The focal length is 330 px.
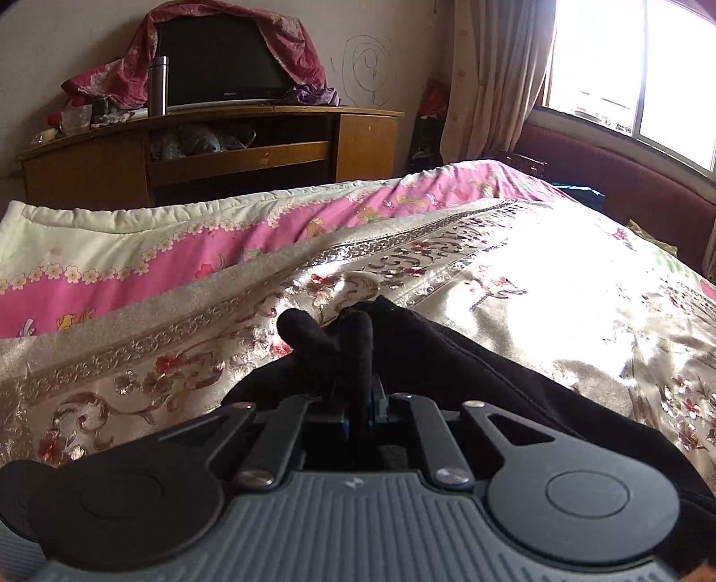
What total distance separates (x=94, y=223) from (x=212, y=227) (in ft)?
0.576

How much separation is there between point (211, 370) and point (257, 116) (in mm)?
911

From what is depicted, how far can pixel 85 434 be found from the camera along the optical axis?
0.532 feet

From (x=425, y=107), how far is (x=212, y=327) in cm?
226.2

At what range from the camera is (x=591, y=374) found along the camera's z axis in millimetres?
239

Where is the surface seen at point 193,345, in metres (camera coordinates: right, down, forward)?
(-0.133, 0.037, 0.255)

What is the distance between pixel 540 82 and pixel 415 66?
0.828 m

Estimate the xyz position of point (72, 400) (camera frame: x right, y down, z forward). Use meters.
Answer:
(-0.212, 0.075, 0.178)

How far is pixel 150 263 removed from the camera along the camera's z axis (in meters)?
0.330

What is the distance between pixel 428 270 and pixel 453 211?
28.4 cm

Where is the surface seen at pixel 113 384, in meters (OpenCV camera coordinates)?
(-0.186, 0.064, 0.206)

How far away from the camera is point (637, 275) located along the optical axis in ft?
1.559

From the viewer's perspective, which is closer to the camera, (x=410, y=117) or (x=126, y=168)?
(x=126, y=168)

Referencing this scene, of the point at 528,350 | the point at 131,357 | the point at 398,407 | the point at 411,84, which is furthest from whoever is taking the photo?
the point at 411,84

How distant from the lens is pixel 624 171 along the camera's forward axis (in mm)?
1327

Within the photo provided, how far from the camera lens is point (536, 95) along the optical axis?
5.129ft

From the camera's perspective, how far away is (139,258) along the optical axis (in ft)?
1.100

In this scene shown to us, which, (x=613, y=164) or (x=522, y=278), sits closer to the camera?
(x=522, y=278)

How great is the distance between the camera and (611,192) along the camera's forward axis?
1395 mm

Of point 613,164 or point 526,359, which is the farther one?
point 613,164

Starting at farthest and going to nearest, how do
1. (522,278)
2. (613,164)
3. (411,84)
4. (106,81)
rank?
(411,84), (613,164), (106,81), (522,278)

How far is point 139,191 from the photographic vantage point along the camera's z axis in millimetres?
720

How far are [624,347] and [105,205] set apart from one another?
107.0cm
